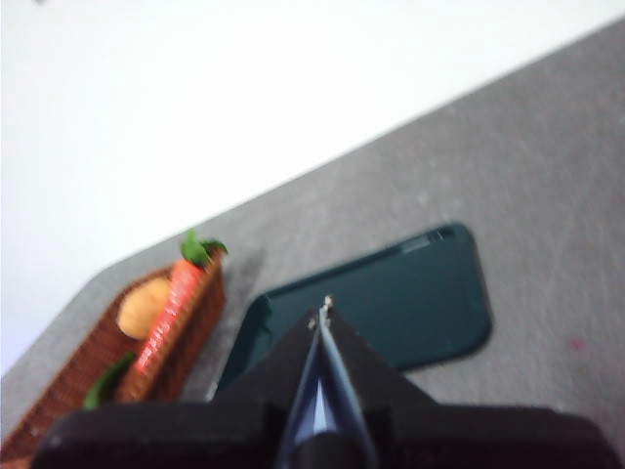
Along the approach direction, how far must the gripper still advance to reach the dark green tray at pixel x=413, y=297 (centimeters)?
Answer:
24.2 centimeters forward.
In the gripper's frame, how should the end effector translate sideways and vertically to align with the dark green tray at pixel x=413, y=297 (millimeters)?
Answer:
Go 83 millimeters to the right and 124 millimeters down.
